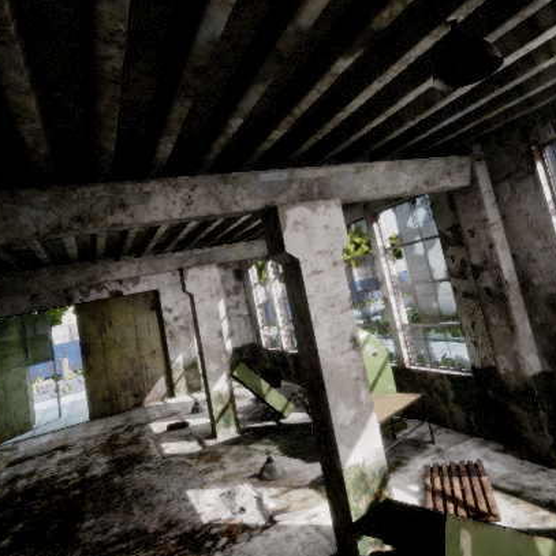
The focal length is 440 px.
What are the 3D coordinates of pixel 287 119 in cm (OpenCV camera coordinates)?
(9, -145, 385)

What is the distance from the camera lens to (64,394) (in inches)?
940

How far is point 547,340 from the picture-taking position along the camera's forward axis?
5936mm

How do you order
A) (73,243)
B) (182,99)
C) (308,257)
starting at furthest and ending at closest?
(73,243), (308,257), (182,99)

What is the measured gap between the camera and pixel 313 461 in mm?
8013

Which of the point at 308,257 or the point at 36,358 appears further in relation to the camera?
the point at 36,358

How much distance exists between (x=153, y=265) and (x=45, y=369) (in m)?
27.0

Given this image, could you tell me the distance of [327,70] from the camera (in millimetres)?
3041

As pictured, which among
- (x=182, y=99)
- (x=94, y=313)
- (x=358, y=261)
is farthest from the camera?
(x=358, y=261)

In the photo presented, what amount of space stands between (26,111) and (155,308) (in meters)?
14.0

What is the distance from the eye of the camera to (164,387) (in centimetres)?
1634

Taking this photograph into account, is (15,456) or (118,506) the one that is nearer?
(118,506)

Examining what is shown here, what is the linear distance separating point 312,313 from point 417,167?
99.4 inches

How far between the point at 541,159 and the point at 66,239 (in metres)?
7.26

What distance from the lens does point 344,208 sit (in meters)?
9.80

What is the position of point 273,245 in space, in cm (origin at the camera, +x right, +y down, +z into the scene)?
(-5, -40, 514)

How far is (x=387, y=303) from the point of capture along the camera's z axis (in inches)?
356

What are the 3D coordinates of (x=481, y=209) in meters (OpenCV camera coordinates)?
(2.92, -1.00, 6.14)

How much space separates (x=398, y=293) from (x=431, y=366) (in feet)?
5.05

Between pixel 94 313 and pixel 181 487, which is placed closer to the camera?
pixel 181 487

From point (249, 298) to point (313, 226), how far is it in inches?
481

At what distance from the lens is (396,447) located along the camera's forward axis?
7.82m

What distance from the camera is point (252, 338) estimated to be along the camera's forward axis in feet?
57.1
